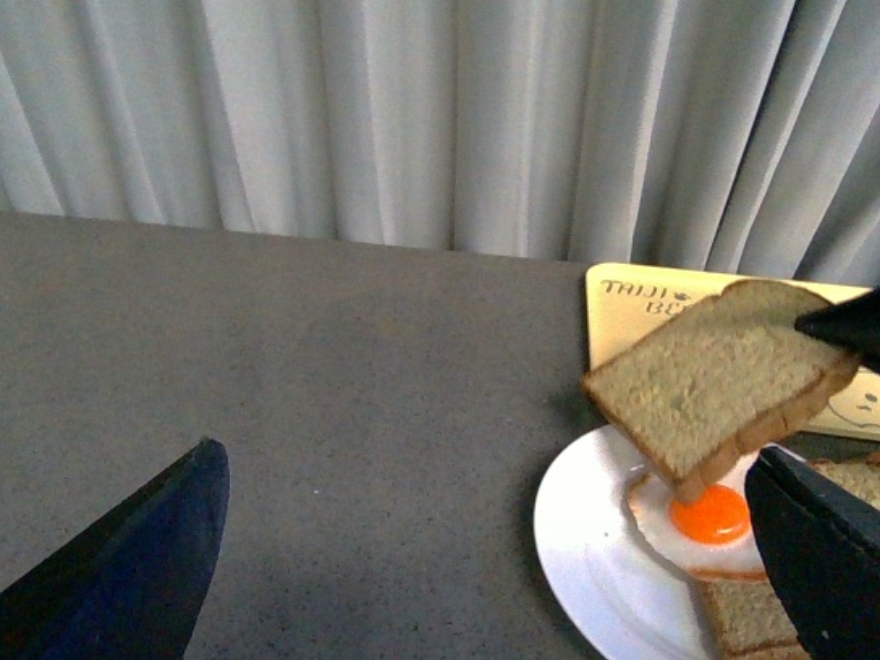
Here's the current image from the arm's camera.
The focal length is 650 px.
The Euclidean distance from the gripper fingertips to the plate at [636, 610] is 29 cm.
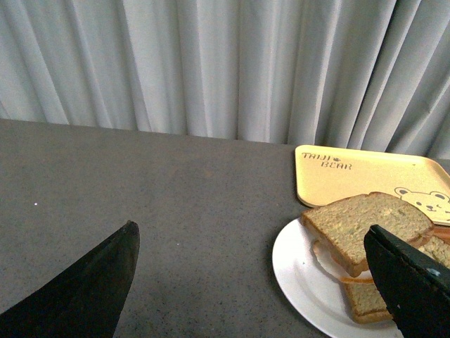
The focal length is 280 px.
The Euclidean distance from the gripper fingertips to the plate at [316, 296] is 29 cm.
